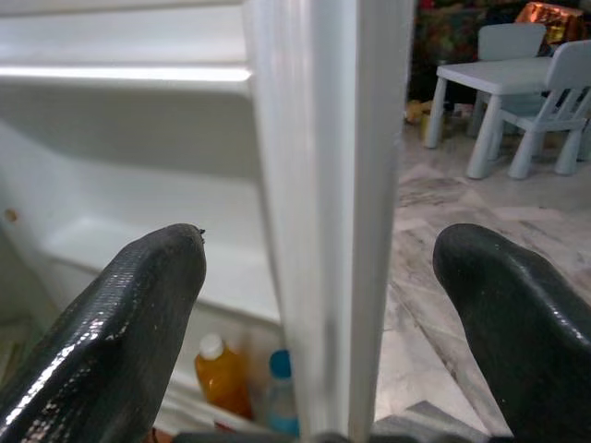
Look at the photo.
**Question:** Which has more distance from the camera: the point at (1, 370) or the point at (247, 68)?
**Answer:** The point at (1, 370).

**Question:** How far is the point at (162, 390) from me, looking through this camera? No need to be exact. Don't use digits.
**Answer:** Seven centimetres.

**Question:** I want to know how far the point at (12, 341) is from the point at (247, 68). No need to be exact. Don't use digits.
**Answer:** Fifty-three centimetres.

**Question:** Which is farther from the spot the photo was taken from, the point at (292, 83) or the point at (323, 306)?
**Answer:** The point at (323, 306).

**Question:** Compute the depth of the point at (12, 341) in camera coordinates. No need to be exact. Don't use digits.
**Answer:** Fifty-two centimetres.

